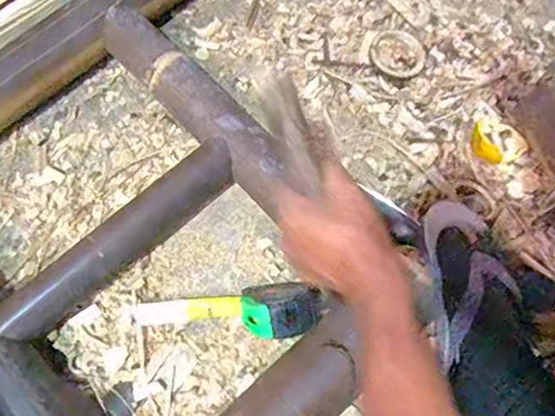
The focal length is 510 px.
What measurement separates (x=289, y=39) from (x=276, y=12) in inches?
1.92

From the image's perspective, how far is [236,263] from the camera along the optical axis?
2.008ft

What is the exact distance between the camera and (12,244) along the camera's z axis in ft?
2.00

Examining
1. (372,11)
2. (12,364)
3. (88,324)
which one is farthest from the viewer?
(372,11)

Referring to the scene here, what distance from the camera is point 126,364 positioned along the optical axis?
0.57m

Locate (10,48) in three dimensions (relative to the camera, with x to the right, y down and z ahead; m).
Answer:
(-0.322, -0.193, 0.613)

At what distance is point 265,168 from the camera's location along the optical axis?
1.878 ft

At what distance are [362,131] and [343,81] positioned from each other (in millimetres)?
74

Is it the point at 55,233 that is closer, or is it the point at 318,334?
the point at 318,334

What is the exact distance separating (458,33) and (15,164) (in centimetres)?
60.1

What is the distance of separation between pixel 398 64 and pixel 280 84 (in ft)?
1.07

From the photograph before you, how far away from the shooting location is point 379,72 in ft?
2.22

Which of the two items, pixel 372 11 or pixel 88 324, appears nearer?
pixel 88 324

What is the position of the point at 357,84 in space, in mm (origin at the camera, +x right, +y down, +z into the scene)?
(104, -161, 672)

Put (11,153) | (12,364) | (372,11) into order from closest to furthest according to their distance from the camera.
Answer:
(12,364)
(11,153)
(372,11)

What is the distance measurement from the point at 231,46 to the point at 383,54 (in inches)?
8.06

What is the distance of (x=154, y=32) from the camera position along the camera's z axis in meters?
0.64

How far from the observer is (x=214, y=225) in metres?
0.63

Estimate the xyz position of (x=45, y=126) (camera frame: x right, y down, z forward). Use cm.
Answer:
(-29.7, -10.4, 65.3)

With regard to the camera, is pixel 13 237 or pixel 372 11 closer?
pixel 13 237

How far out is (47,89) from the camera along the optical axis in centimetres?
63.9

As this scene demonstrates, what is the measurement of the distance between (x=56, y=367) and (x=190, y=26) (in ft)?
1.53

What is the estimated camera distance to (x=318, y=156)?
424 millimetres
